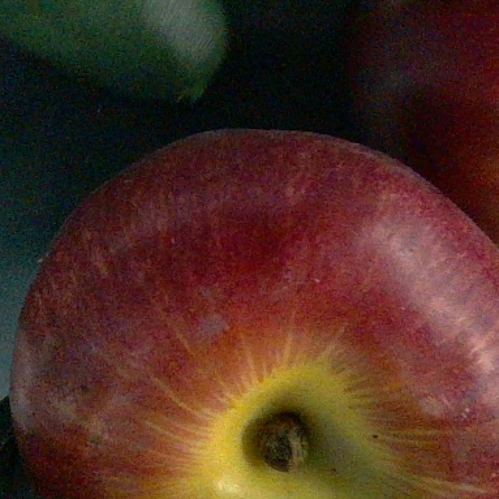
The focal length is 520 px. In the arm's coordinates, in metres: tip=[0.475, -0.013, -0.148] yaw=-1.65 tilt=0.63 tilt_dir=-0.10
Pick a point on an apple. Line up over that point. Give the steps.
Apple: pixel (283, 365)
Going straight down, the gripper lands at: (258, 380)
Gap right in the image ~ -0.001 m
Gap up in the image ~ 0.006 m
Image right, in the arm's axes = (cos(yaw), sin(yaw)) = (cos(-1.65), sin(-1.65)) = (-0.079, -0.997)
Image up, in the arm's axes = (-sin(yaw), cos(yaw)) = (0.997, -0.079)
Move = gap right * image right + gap up * image up = -0.001 * (-0.079, -0.997) + 0.006 * (0.997, -0.079) = (0.006, 0.001) m
Target = tip + move = (0.475, -0.013) + (0.006, 0.001) = (0.481, -0.012) m
Length of the move = sqrt(0.006**2 + 0.001**2) = 0.006 m
Lined up to begin with (within 0.02 m)? 0.006 < 0.02, so yes
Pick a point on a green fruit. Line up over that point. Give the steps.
Green fruit: pixel (129, 16)
Going straight down, the gripper lands at: (258, 380)
Gap right in the image ~ -0.029 m
Gap up in the image ~ 0.077 m
Image right, in the arm's axes = (cos(yaw), sin(yaw)) = (cos(-1.65), sin(-1.65)) = (-0.079, -0.997)
Image up, in the arm's axes = (-sin(yaw), cos(yaw)) = (0.997, -0.079)
Move = gap right * image right + gap up * image up = -0.029 * (-0.079, -0.997) + 0.077 * (0.997, -0.079) = (0.079, 0.023) m
Target = tip + move = (0.475, -0.013) + (0.079, 0.023) = (0.554, 0.010) m
Length of the move = sqrt(0.079**2 + 0.023**2) = 0.082 m
Lined up to begin with (within 0.02 m)? 0.082 >= 0.02, so no
